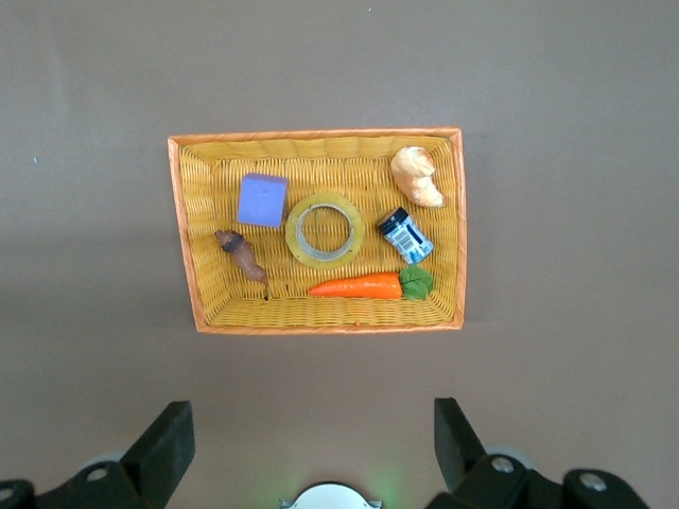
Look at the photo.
<question>camera to the surface at column 191, row 246 longer than camera to the surface at column 390, row 417? Answer yes or no.</question>
<answer>no</answer>
<question>From this vantage point, how far off is the tray at column 317, row 325 in inches? Use a full sentence.</question>
<answer>Measured from the camera, the tray at column 317, row 325 is 23.8 in away.</answer>
<question>Where along the depth axis is the surface at column 239, row 244, counting from the camera in inches? Use a full sentence.</question>
<answer>The surface at column 239, row 244 lies at roughly 22.6 in from the camera.</answer>
<question>what's the real distance the tray at column 317, row 325 to the surface at column 662, row 58
Use inches. Use a full sentence.</question>
<answer>The actual distance between the tray at column 317, row 325 and the surface at column 662, row 58 is close to 24.2 in.</answer>
